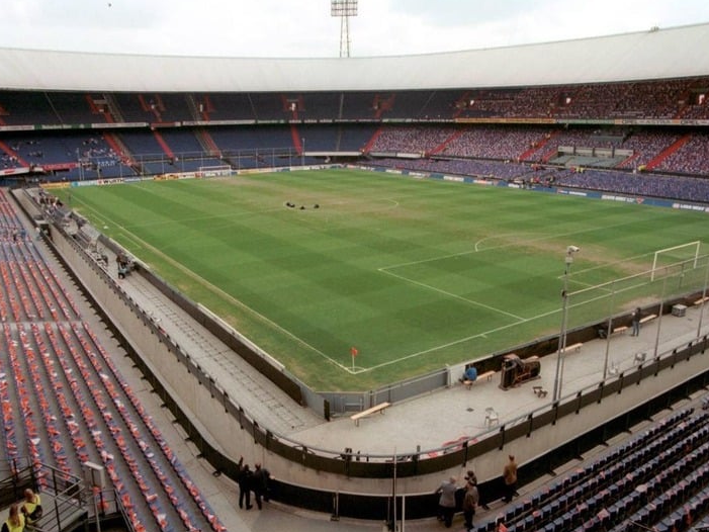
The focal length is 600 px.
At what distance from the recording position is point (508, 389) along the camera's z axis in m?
18.4

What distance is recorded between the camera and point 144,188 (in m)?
62.7

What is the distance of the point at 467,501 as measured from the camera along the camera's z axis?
1174cm

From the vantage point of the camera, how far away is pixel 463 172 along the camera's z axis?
73185mm

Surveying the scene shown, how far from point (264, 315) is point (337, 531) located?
46.5ft

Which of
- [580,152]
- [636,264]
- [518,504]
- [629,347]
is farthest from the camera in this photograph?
[580,152]

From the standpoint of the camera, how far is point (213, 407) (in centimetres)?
1614

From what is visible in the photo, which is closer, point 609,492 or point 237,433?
point 609,492

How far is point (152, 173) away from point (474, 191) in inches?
1570

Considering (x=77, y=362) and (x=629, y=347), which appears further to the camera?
(x=629, y=347)

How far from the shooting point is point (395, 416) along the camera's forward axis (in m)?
17.0

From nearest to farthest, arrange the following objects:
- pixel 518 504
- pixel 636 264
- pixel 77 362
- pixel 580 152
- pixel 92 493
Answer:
pixel 92 493, pixel 518 504, pixel 77 362, pixel 636 264, pixel 580 152

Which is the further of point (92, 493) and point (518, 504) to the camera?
point (518, 504)

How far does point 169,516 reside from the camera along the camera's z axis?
11674mm

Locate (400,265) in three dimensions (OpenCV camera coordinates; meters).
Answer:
(2.44, -0.04, 32.51)

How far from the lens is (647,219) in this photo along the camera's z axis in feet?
152

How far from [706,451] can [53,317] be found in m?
21.4

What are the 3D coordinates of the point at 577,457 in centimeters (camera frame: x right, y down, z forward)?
(546, 470, 1507)

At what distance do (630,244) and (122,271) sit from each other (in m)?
29.9

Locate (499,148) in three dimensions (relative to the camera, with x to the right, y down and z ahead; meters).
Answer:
(18.68, -15.28, 77.95)

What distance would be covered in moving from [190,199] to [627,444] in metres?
47.3

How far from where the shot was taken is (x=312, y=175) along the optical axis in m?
75.4

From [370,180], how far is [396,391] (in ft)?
177
